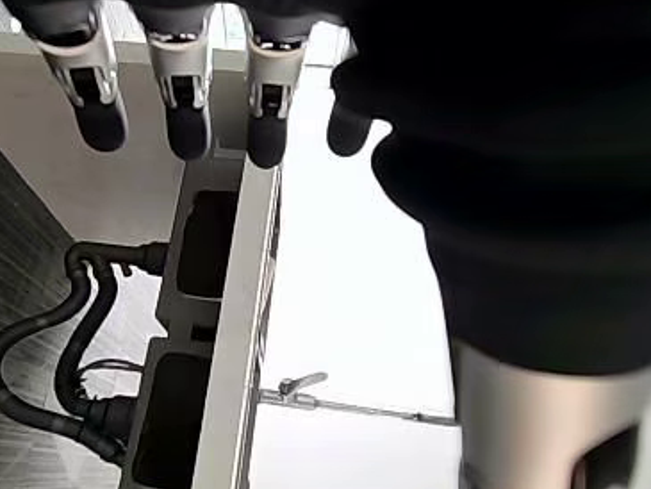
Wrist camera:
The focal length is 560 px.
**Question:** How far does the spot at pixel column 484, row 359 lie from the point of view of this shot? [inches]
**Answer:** 2.7 inches

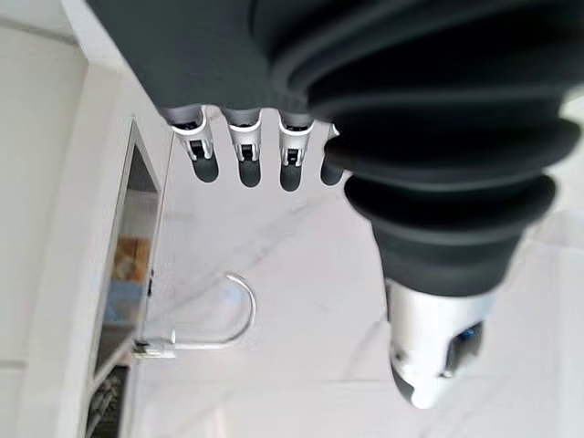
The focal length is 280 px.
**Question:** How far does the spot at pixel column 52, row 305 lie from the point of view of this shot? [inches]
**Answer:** 12.3 inches

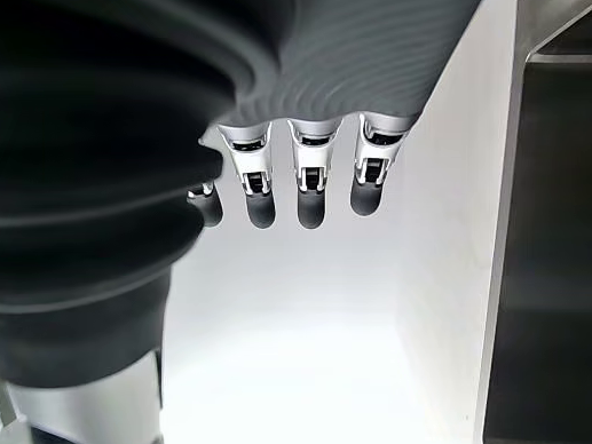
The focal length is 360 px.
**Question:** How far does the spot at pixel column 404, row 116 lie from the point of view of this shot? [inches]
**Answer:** 4.6 inches

